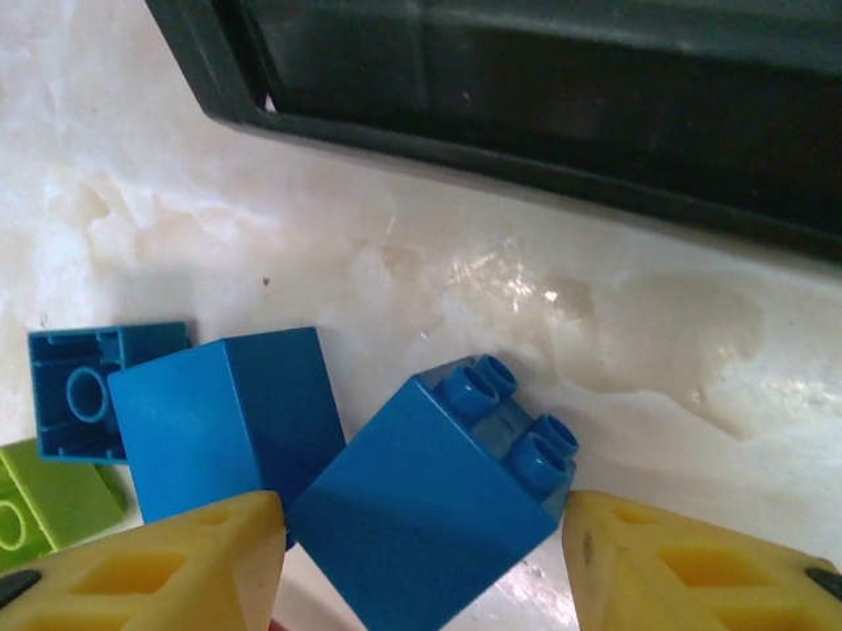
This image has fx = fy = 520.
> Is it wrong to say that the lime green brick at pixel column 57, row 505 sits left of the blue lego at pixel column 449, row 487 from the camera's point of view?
no
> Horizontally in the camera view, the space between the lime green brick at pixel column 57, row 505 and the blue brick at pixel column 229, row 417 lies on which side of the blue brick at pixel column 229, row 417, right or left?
left
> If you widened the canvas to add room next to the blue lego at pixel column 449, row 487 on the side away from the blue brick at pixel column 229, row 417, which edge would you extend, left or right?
right
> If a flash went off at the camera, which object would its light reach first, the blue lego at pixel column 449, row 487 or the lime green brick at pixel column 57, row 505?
the blue lego
